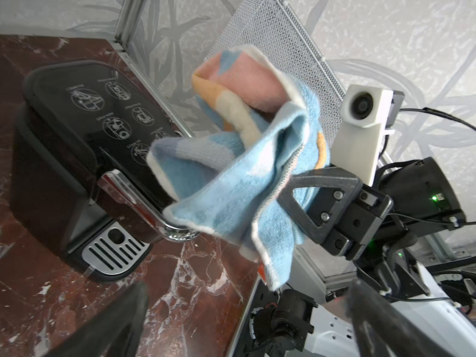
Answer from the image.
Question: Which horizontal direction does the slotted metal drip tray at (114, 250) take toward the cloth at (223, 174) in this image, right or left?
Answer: right

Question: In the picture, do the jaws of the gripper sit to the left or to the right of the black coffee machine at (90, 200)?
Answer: right

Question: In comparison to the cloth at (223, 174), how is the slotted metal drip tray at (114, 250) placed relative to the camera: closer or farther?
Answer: farther

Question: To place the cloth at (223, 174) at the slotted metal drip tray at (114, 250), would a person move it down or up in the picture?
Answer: down

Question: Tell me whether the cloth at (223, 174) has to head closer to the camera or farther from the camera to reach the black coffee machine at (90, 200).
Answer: farther

